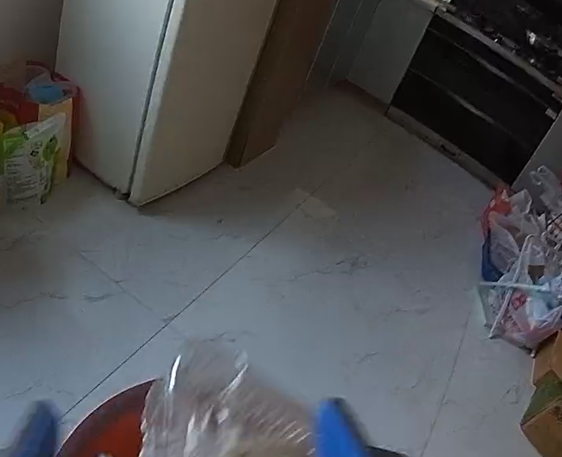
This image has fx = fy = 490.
Q: How far does the point at (479,143) lie from the point of view of this shot? [m]
A: Roughly 2.80 m.
Q: Let me know the depth of the point at (400,103). [m]
A: Roughly 2.94 m.
Q: Report the point-to-point distance between the point at (368,140) and the point at (400,103). [m]
A: Roughly 0.53 m.
Q: farther from camera: the point at (93,366) than the point at (31,121)? Yes or no?
A: No.
Q: Could you estimate how far the point at (368,140) is from the camera? [m]
A: Roughly 2.61 m.
Q: How far would I have to move to get from the point at (239,294) to the point at (93,366) in a straight line? [m]
A: Roughly 0.50 m.
